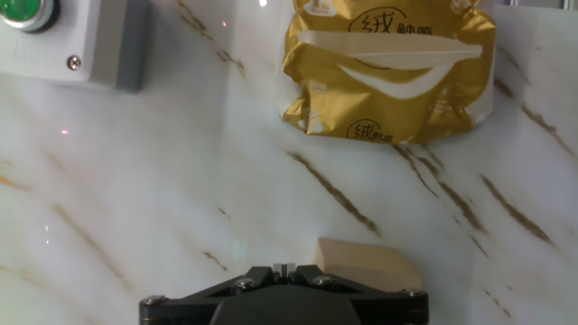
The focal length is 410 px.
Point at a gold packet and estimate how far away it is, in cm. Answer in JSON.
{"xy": [388, 59], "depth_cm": 23.0}
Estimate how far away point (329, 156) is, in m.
0.296
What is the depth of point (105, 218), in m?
0.298
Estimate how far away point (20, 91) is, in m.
0.293
